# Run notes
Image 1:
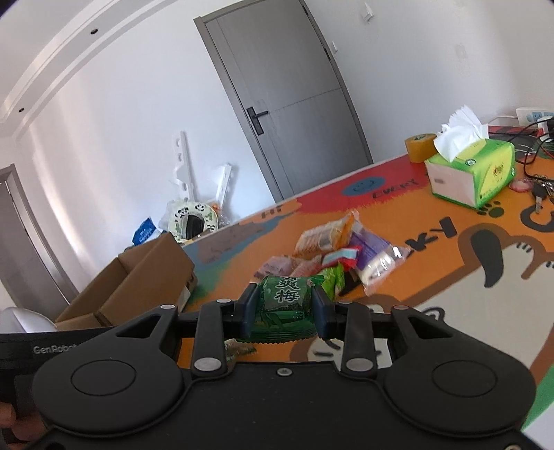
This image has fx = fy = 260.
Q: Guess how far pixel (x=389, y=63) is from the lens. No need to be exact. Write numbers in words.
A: three feet
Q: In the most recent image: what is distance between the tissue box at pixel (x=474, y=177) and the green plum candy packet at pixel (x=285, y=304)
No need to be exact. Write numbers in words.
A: one foot
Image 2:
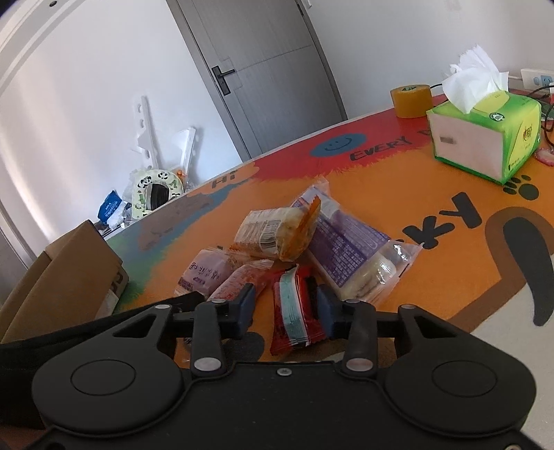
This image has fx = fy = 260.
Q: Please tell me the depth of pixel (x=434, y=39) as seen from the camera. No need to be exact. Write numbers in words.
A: two feet
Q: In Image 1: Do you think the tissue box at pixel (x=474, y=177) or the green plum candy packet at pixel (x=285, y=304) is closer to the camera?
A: the green plum candy packet
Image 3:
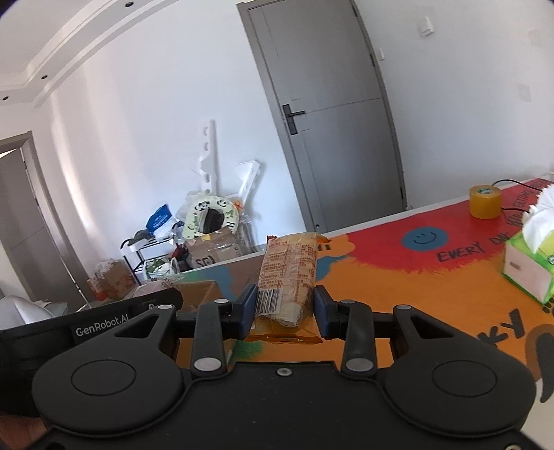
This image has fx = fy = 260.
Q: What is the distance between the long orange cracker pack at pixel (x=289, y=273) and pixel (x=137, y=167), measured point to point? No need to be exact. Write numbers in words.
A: seven feet
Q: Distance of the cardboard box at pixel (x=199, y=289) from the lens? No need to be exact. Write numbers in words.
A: one foot
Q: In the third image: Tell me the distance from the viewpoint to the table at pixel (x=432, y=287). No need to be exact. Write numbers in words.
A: one foot
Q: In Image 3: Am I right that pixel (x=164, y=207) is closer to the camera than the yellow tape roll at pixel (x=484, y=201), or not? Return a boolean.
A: false
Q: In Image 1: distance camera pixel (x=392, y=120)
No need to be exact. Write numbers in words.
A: four feet
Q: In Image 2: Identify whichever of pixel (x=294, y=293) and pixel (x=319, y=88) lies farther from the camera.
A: pixel (x=319, y=88)
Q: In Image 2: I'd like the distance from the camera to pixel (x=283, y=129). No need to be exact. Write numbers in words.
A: six feet
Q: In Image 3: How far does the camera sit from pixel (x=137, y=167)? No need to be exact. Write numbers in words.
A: six feet
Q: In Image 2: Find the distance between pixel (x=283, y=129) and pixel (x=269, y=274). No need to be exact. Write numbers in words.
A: six feet
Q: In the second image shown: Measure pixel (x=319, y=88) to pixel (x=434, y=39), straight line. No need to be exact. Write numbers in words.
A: four feet
